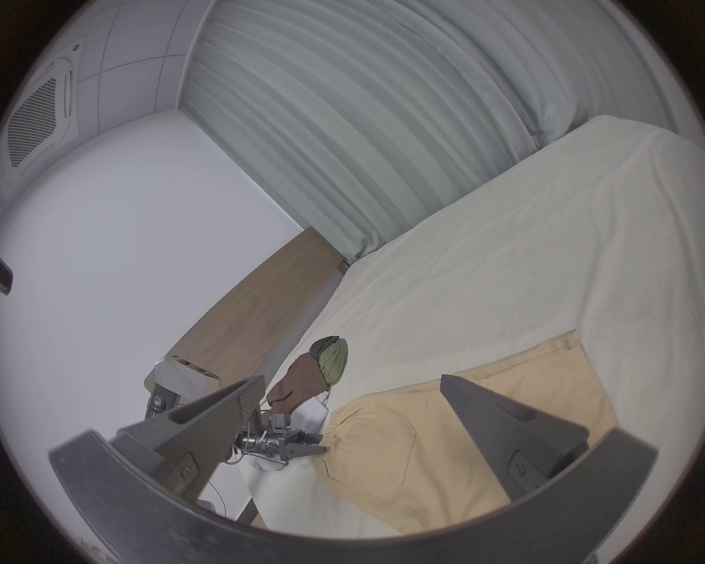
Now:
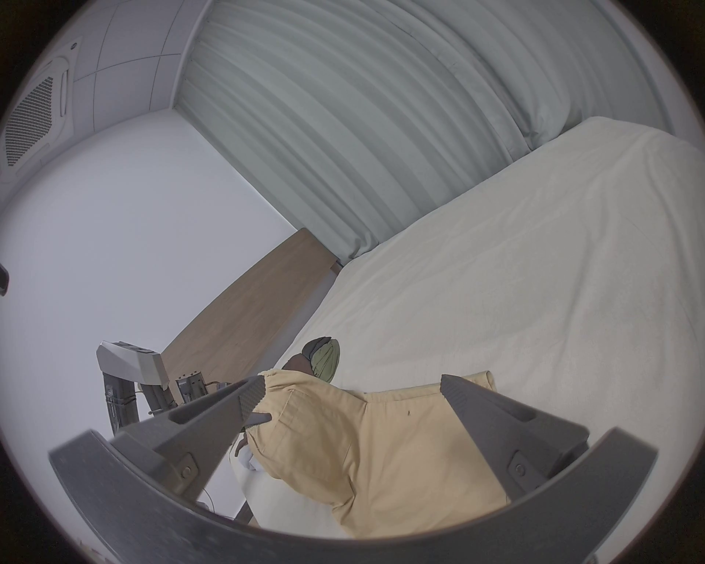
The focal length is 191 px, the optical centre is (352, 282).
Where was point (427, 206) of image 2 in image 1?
[435, 205]
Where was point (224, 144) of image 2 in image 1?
[230, 144]
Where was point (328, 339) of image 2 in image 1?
[336, 339]
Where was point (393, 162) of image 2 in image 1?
[399, 161]
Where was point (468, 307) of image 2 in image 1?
[478, 307]
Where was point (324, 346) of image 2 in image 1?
[332, 345]
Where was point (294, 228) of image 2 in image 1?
[301, 227]
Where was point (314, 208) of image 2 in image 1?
[321, 207]
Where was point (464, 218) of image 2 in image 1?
[472, 217]
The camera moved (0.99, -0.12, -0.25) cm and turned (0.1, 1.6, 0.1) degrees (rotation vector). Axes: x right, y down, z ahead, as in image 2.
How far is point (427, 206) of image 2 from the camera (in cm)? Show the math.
Same point in image 1: (435, 205)
Lens distortion: too large to triangulate
Estimated depth ≈ 106.3 cm
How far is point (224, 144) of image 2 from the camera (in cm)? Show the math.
Same point in image 1: (230, 144)
Lens distortion: too large to triangulate
Estimated depth ≈ 116.6 cm
